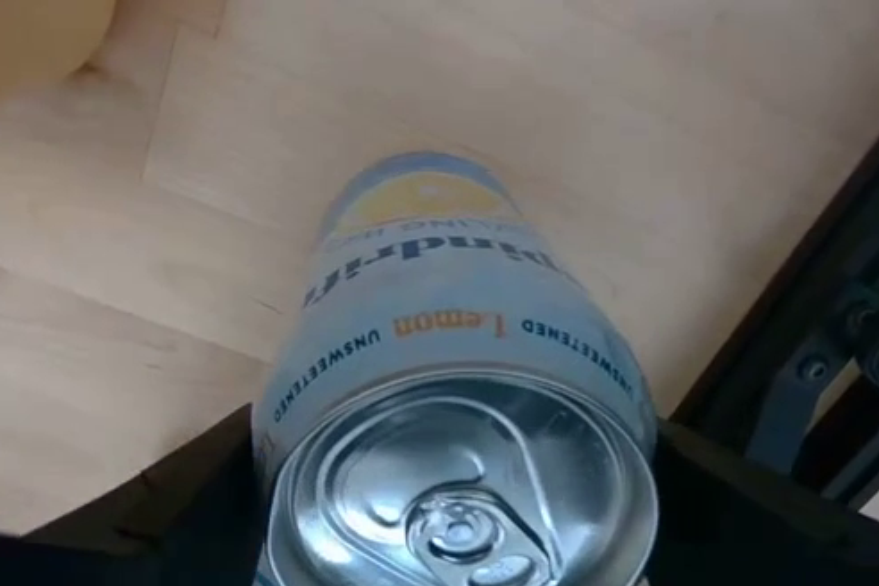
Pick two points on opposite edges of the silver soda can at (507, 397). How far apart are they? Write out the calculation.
Actual size ≈ 5.5 cm
Edge pixels: (263, 397), (647, 397)
Size in pixels = 647 − 263 = 384 px
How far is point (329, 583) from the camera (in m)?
0.08
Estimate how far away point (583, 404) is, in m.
0.07
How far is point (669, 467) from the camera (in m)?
0.09
